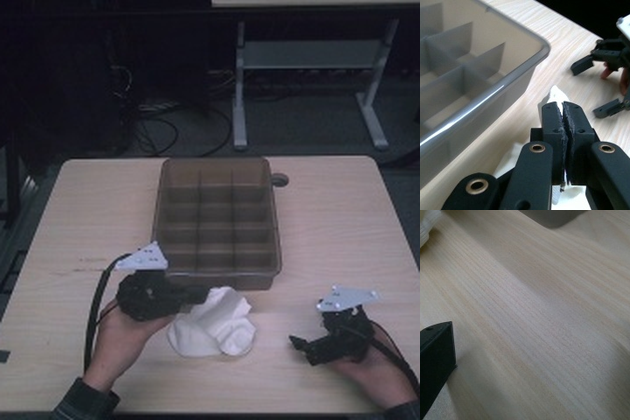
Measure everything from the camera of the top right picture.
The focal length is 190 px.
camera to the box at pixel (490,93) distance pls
Approximately 156 millimeters.
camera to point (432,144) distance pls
Approximately 122 millimeters.
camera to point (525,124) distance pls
Approximately 243 millimeters.
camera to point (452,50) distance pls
Approximately 273 millimeters.
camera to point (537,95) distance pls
Approximately 283 millimeters.
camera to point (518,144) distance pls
Approximately 224 millimeters.
